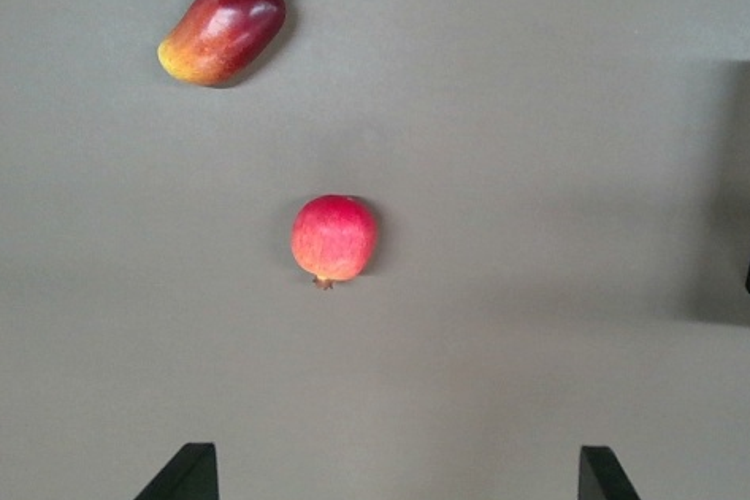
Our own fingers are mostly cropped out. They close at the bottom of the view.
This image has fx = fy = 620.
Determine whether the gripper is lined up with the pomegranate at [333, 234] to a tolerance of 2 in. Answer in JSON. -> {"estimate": false}
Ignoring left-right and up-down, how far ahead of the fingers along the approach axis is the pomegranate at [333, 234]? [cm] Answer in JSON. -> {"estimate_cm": 38}
